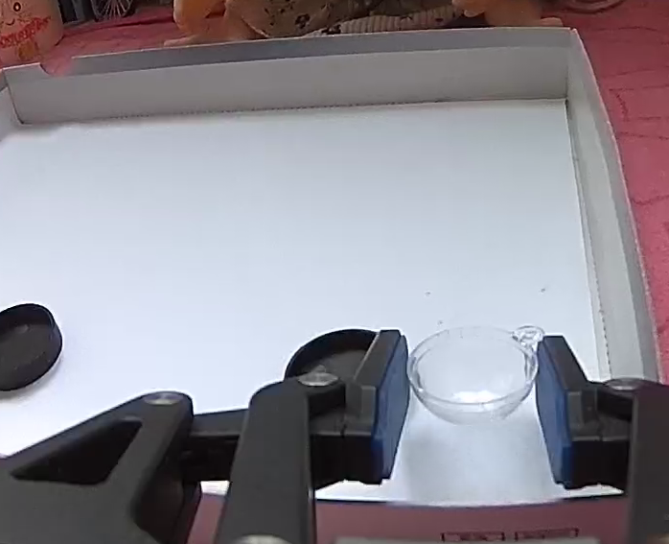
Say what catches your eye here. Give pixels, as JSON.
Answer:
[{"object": "small clear cup", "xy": [474, 373]}]

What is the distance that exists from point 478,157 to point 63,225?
17.3 centimetres

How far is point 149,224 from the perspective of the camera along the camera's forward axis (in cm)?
27.7

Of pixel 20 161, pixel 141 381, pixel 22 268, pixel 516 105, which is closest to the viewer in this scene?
pixel 141 381

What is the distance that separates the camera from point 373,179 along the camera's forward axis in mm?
276

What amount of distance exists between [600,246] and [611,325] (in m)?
0.033

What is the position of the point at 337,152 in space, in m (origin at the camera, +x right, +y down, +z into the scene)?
(0.001, -0.050, 0.295)

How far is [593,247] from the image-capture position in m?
0.217

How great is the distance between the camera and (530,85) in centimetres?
30.0

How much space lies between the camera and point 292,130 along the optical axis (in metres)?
0.315

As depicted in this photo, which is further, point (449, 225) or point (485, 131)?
point (485, 131)

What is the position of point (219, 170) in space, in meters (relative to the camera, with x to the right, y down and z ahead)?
(-0.050, -0.042, 0.300)

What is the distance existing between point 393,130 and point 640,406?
0.230 meters

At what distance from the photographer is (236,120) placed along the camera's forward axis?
33.2cm

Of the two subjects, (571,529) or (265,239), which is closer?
(571,529)

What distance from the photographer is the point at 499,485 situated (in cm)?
16.3

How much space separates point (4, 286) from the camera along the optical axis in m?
0.260

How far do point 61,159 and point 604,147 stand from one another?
0.251 m
